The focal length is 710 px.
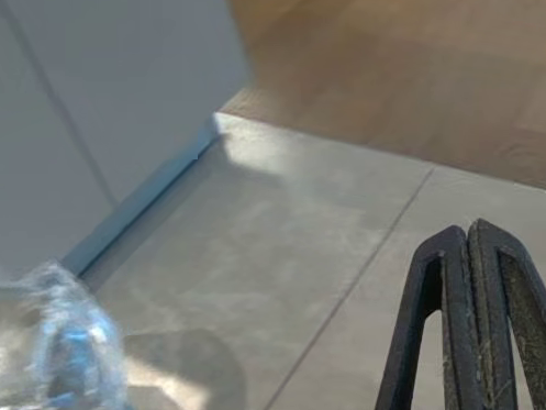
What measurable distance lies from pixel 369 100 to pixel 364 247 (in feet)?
1.21

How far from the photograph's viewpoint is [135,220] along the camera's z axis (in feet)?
3.94

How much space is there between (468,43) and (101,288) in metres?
0.81

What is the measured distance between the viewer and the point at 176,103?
1122mm

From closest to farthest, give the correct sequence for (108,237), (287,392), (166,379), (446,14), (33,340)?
(33,340) → (287,392) → (166,379) → (108,237) → (446,14)

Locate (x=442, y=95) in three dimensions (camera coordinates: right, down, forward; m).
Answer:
(0.306, -0.198, 1.263)

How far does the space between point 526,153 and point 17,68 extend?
731mm

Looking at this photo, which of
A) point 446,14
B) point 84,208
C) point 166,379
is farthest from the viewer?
point 446,14

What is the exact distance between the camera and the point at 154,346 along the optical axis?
39.33 inches

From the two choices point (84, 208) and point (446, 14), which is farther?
point (446, 14)

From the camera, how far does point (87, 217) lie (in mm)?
1049

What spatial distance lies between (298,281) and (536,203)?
14.79 inches

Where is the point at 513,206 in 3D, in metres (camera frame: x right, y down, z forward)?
(0.362, 0.001, 1.022)

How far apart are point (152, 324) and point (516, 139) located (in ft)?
2.11

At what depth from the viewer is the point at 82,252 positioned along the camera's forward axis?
1.10m

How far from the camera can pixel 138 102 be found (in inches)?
42.09

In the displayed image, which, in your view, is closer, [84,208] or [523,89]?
[84,208]

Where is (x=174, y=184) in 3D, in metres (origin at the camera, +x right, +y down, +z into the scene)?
(-0.160, -0.030, 1.249)

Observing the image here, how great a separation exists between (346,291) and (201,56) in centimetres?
43.2

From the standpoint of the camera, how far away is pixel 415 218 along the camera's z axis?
3.450 feet

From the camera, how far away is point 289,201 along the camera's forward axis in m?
1.15

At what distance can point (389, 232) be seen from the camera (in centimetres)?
104.3

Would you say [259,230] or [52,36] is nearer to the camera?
[52,36]
